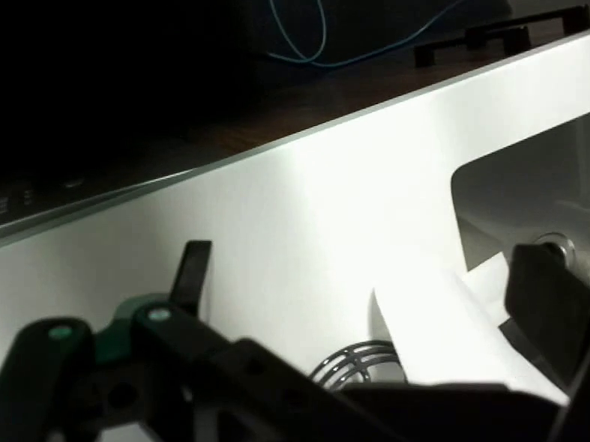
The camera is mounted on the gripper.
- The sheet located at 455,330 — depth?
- I'd say 18.0 inches.
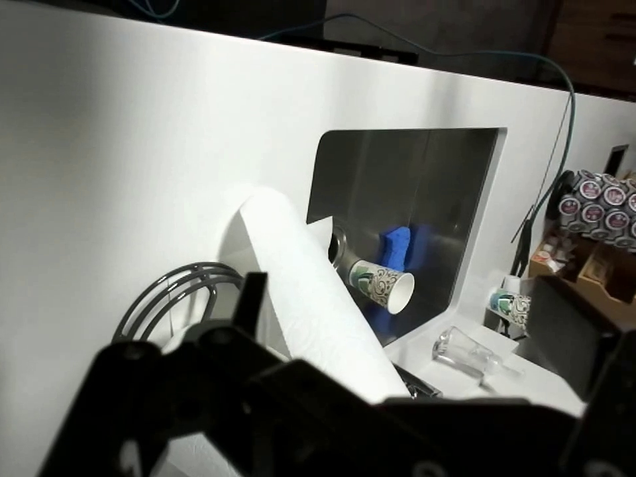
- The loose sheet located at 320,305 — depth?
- I'd say 15.6 inches.
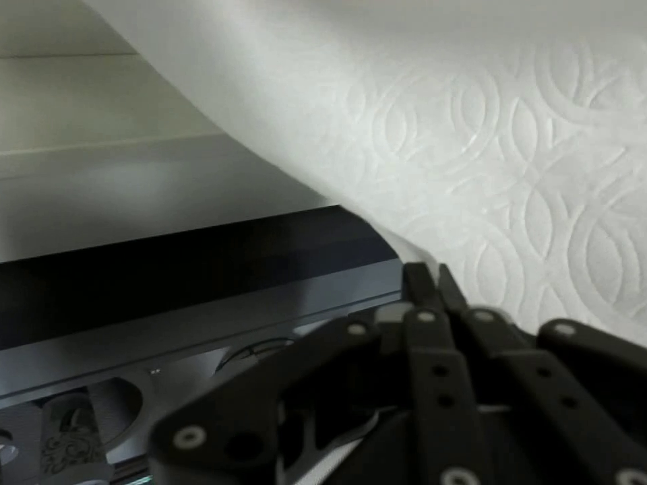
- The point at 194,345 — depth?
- I'd say 25.5 inches.
